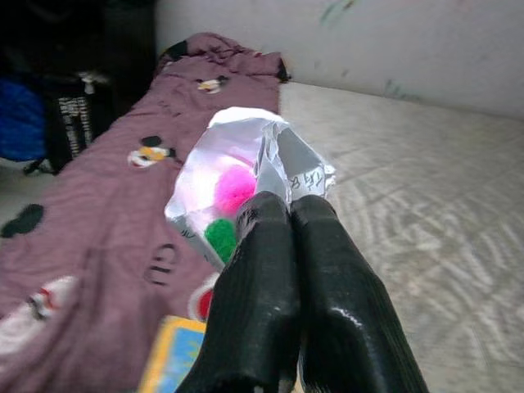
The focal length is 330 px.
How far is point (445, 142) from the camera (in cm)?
103.4
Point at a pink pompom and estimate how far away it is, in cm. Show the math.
Location: (237, 183)
Edges: (216, 207), (249, 171)
Apparent span = sqrt((249 - 216)^2 + (207 - 171)^2) = 49 px
True span ≈ 1.9 cm
Distance = focal length * true span / apparent span = 330 * 1.9 / 49 = 12.8 cm
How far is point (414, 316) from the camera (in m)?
0.514
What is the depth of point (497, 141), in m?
1.099
